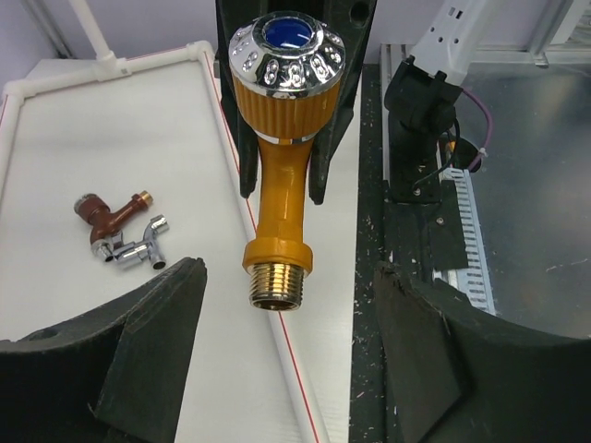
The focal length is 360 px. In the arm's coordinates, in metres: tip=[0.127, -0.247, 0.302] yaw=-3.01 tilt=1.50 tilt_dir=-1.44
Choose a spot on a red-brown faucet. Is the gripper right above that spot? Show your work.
Red-brown faucet: pixel (105, 221)
Spot straight below the gripper: (288, 267)
Error right in the image ≈ -0.280 m
Error up in the image ≈ 0.225 m
Image right, in the arm's axes = (cos(yaw), sin(yaw)) = (cos(-3.01), sin(-3.01)) = (-0.991, -0.131)
Image up, in the arm's axes = (-sin(yaw), cos(yaw)) = (0.131, -0.991)
Move = error right × image right + error up × image up = -0.280 × (-0.991, -0.131) + 0.225 × (0.131, -0.991) = (0.307, -0.186) m
Goal = tip + move = (0.127, -0.247) + (0.307, -0.186) = (0.434, -0.433) m
Length of the move = √(0.307² + (-0.186)²) = 0.359 m
Lined up (within 0.02 m)? 0.359 ≥ 0.02, so no
